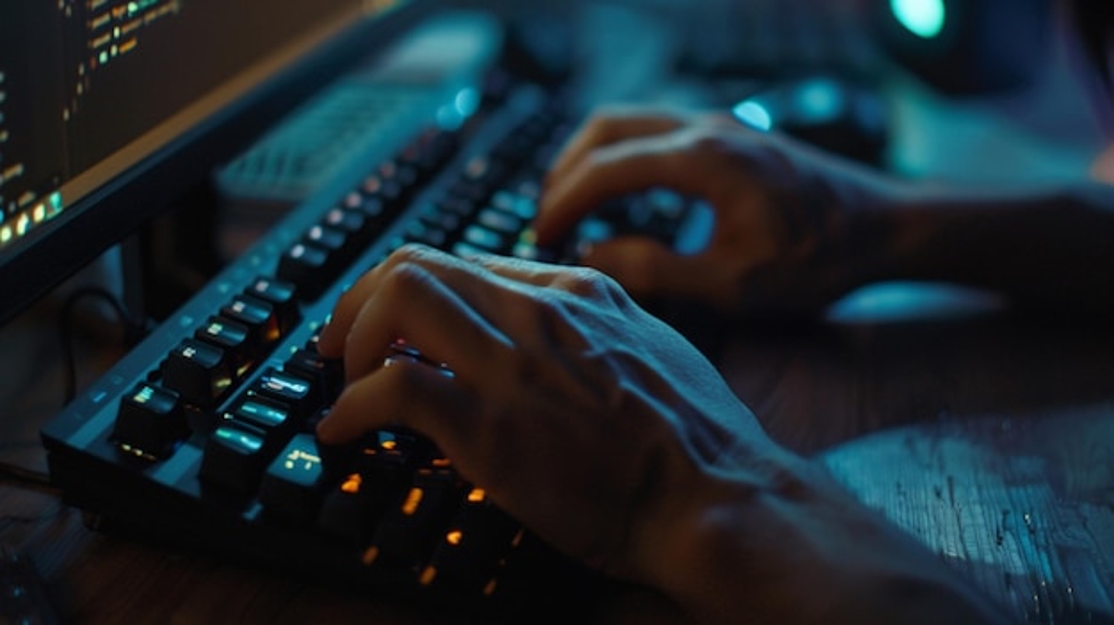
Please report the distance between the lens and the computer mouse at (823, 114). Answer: 101.2 cm
